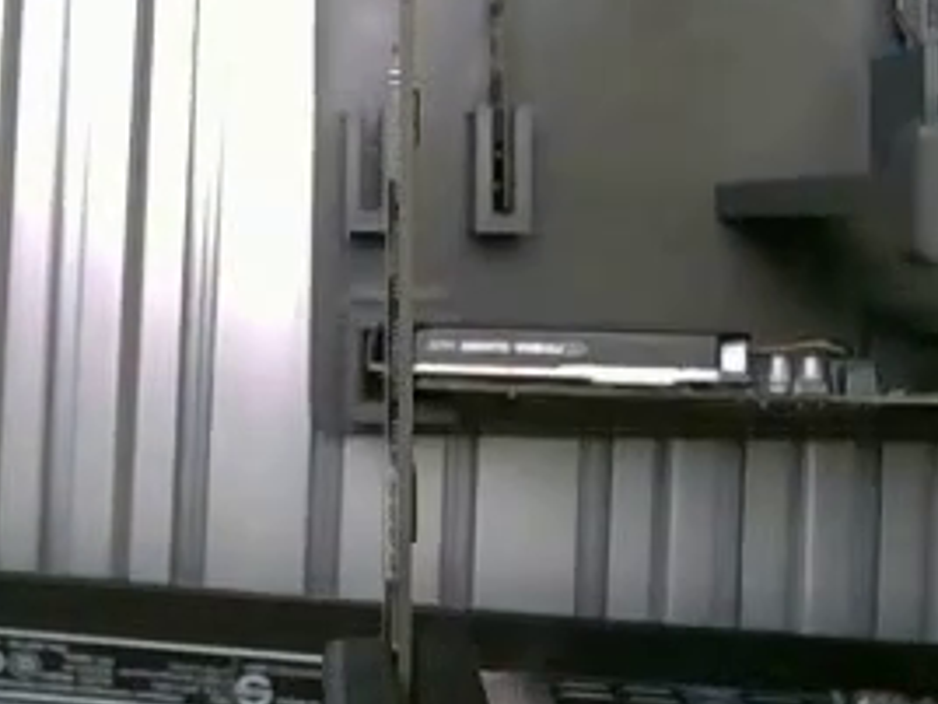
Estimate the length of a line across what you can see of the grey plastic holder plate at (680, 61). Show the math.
Actual span: about 15.9 cm
Opposite edges: (320, 59), (866, 64)
Apparent span = sqrt((866 - 320)^2 + (64 - 59)^2) = 546 px
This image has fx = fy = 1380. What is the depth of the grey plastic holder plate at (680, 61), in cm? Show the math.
Depth = focal length * actual span / apparent span = 1380 * 15.9 / 546 = 40.2 cm
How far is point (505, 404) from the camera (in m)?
0.40
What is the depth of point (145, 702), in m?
0.38
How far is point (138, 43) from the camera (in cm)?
41.3
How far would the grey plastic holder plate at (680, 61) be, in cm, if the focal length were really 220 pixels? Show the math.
Depth = focal length * actual span / apparent span = 220 * 15.9 / 546 = 6.4 cm
